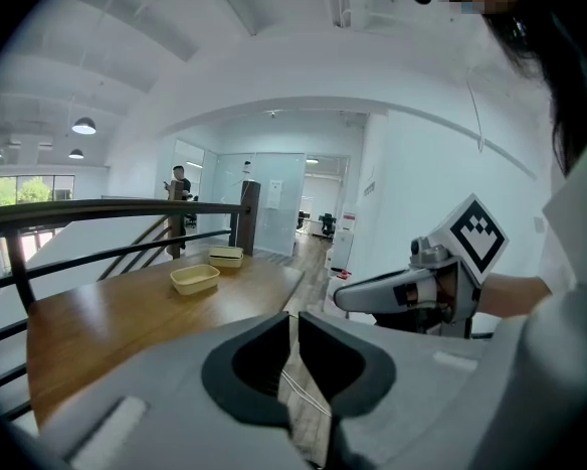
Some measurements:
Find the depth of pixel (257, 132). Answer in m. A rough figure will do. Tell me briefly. 3.1 metres.
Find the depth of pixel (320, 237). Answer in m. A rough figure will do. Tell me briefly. 5.3 metres.
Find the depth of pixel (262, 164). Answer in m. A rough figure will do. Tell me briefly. 3.2 metres.
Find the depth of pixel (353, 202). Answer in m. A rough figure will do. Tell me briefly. 2.8 metres.
